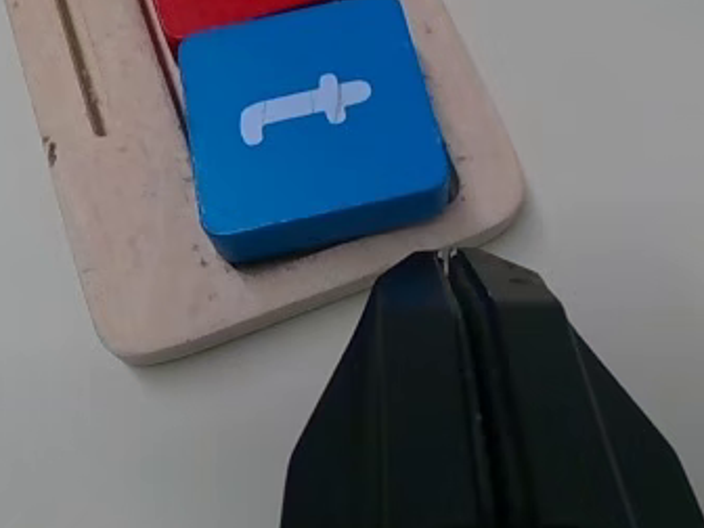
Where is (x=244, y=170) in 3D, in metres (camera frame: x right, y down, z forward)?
(-0.013, -0.012, 0.102)

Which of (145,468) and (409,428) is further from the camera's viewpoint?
(145,468)

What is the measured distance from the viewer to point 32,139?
11.8 centimetres

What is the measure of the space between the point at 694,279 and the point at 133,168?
7.8 cm

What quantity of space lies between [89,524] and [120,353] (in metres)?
0.021

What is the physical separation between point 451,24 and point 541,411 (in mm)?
70

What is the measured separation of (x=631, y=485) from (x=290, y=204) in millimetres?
53

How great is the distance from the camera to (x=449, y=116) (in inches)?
4.48

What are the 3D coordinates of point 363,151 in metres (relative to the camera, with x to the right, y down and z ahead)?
(0.001, -0.014, 0.103)

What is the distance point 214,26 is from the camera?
113 mm

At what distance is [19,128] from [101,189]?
0.020m

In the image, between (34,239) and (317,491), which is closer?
(317,491)

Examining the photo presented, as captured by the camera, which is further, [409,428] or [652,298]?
[652,298]

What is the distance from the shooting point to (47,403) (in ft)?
0.351

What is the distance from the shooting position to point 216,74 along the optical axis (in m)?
0.107

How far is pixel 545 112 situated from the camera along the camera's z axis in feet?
0.395

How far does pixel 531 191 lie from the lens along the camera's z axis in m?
0.116

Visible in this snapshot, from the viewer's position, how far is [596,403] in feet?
0.228

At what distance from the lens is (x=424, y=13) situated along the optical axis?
0.119 metres

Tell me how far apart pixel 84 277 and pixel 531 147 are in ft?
0.210

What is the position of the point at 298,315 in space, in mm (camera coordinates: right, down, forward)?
(-7, 7, 111)
